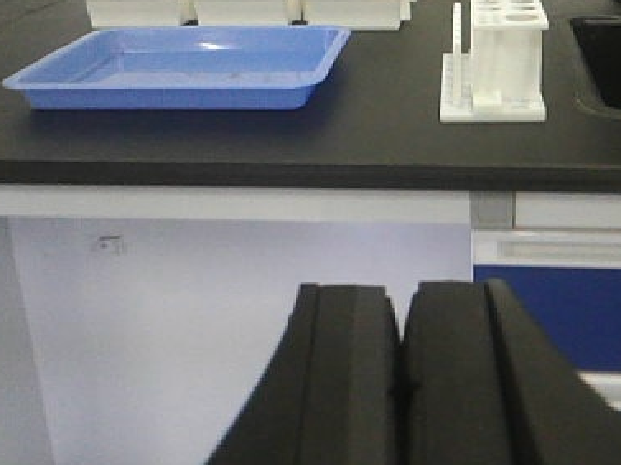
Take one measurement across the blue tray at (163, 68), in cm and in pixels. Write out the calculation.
Physical span ~ 33.2 cm
Opposite edges: (25, 68), (330, 68)
Apparent span = 330 - 25 = 305 px
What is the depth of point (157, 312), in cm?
120.9
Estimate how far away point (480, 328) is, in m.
0.107
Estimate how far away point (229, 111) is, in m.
0.826
